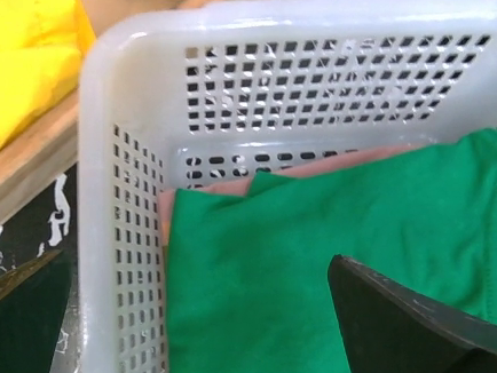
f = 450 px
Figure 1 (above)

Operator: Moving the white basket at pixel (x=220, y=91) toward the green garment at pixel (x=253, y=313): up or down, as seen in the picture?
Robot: down
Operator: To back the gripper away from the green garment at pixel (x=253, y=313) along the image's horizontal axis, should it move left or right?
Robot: left
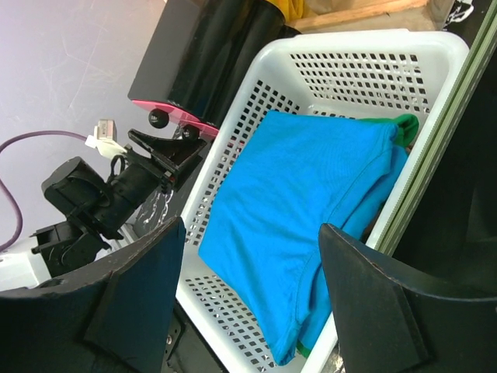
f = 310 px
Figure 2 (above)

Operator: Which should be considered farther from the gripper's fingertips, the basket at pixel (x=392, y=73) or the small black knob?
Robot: the small black knob
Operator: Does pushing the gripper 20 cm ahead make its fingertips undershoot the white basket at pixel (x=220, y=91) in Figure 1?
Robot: no
